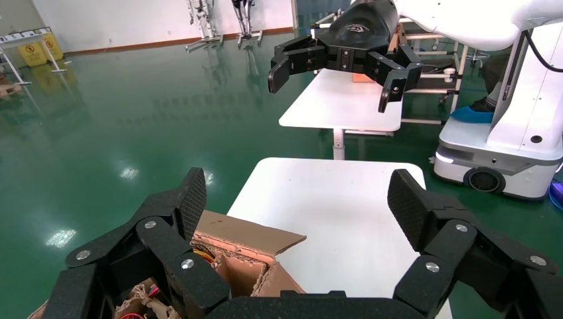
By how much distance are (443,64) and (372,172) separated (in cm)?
154.2

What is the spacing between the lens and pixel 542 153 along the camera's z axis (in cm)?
138.6

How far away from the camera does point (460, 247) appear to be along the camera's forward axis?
93 mm

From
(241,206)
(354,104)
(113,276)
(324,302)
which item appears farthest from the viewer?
(354,104)

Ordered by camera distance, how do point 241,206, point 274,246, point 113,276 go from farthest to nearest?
point 241,206
point 274,246
point 113,276

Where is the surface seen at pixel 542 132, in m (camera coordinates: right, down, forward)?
(1.226, -0.143, 1.347)

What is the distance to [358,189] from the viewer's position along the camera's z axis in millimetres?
889

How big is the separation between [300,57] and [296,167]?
69.7 centimetres

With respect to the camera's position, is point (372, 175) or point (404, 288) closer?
point (404, 288)

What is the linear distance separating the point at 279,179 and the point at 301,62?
65.0cm

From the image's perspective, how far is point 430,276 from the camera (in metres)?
0.081

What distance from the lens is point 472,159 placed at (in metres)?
1.563

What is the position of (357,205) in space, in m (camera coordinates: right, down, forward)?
(0.216, 0.122, 0.827)

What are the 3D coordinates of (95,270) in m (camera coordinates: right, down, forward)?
(-0.056, 0.032, 0.086)

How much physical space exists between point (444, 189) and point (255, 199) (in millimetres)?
1334

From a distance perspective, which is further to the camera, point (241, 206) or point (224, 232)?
point (241, 206)

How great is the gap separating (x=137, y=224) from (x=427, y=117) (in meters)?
2.491

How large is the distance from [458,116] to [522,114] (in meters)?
0.361

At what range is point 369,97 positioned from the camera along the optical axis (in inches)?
59.88

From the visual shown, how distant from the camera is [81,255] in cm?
9.2

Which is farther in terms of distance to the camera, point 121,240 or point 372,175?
point 372,175

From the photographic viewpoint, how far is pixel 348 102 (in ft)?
4.942

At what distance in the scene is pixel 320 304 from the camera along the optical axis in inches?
2.76
